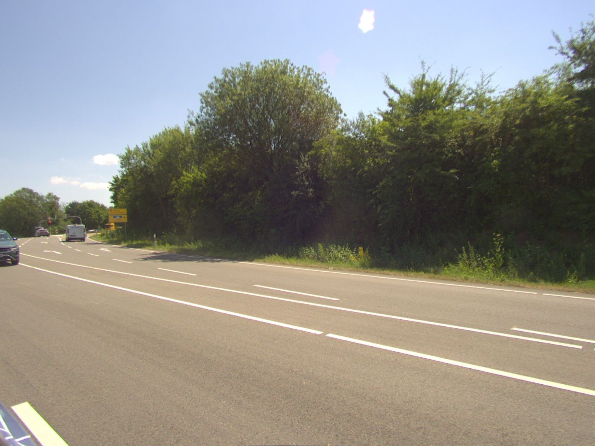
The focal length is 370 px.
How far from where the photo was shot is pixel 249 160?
83.6ft

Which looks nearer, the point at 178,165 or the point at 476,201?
the point at 476,201

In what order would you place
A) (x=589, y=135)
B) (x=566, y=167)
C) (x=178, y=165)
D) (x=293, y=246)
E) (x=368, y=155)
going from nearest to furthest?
(x=589, y=135) < (x=566, y=167) < (x=368, y=155) < (x=293, y=246) < (x=178, y=165)

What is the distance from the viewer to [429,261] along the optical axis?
542 inches

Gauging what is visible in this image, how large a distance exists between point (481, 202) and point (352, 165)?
668cm

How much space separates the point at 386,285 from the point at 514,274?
442cm

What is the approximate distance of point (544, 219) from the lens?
45.8ft

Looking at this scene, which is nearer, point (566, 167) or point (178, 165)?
point (566, 167)

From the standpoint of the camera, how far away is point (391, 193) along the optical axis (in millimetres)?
16404

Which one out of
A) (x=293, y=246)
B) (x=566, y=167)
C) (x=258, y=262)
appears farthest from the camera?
(x=293, y=246)

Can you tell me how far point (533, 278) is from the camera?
10399 mm

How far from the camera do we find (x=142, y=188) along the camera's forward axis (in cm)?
3981

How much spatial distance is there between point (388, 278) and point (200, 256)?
501 inches

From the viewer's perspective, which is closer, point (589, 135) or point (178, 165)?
point (589, 135)

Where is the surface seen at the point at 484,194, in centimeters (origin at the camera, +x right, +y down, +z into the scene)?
(677, -102, 1366)

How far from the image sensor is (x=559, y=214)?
43.3ft

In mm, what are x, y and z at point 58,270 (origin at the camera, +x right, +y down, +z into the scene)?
(-9383, 1830, 14314)

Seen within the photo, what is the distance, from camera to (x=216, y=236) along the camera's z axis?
31.5m

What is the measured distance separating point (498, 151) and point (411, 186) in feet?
11.7

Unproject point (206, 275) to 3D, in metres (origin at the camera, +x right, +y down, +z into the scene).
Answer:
(-3.04, 1.71, 12.29)

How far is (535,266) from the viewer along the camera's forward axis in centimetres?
1168

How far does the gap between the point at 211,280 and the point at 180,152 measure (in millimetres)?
25088

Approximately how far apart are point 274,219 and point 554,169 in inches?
585
